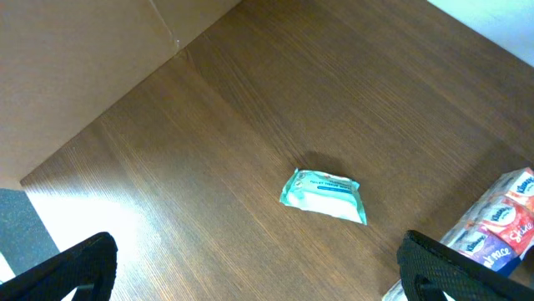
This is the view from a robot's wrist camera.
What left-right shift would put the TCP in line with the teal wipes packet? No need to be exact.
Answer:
8 centimetres to the right
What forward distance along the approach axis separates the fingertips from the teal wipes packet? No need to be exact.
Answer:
25 centimetres
